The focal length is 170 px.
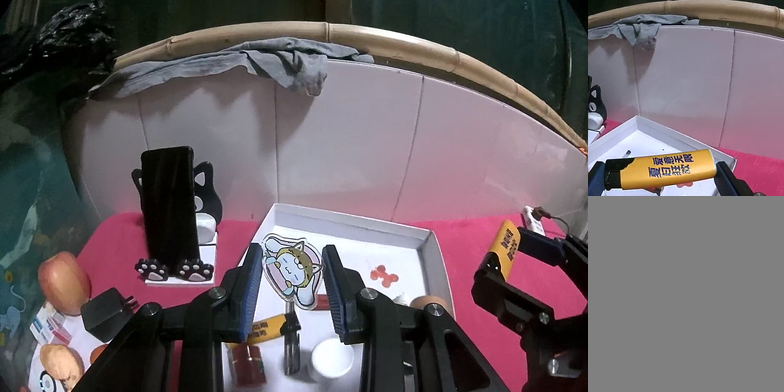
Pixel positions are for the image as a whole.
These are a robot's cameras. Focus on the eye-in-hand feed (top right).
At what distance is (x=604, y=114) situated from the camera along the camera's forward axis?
0.370 metres

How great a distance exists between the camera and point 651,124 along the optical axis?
0.364 m

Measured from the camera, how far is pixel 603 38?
1.039 ft

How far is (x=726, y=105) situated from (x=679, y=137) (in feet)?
0.377

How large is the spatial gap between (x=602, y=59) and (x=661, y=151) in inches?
9.97

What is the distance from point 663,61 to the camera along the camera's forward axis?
31.5 cm

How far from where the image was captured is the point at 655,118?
0.378 metres

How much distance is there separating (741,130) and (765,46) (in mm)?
173

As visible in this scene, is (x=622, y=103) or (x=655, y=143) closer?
(x=655, y=143)

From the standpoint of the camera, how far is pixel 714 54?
285mm

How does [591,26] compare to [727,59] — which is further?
[591,26]

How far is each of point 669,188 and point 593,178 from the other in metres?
0.214

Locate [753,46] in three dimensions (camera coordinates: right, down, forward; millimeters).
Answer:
(119, -91, 260)

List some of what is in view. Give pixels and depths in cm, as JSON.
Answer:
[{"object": "tray", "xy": [678, 137], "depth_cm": 33.5}, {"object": "yellow lighter", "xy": [670, 171], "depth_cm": 9.9}]

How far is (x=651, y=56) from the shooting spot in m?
0.318

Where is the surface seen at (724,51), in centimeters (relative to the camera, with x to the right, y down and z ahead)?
(6.8, -8.1, 27.8)

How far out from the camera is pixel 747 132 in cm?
32.5

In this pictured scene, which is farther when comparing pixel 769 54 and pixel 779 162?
pixel 779 162
